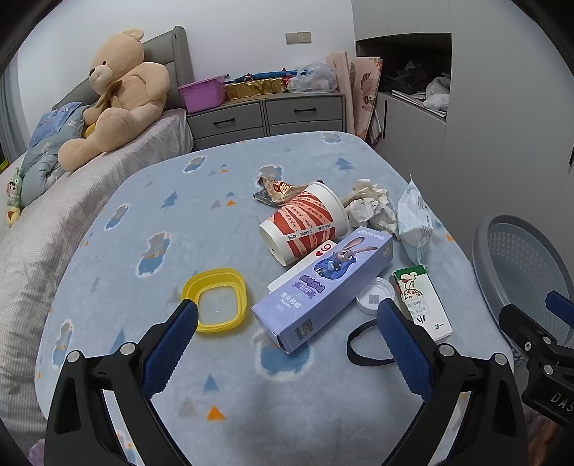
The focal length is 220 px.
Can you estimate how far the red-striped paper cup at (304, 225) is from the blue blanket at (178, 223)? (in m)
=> Close to 0.225 meters.
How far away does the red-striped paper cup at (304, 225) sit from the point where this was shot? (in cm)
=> Estimated at 22.1 centimeters.
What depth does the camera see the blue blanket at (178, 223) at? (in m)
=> Somewhere near 0.333 meters.
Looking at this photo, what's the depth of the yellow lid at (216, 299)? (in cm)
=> About 22.4 centimeters from the camera.
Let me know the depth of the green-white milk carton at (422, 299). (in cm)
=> Looks like 16.9 centimeters.
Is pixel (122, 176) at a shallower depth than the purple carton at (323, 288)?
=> Nope.
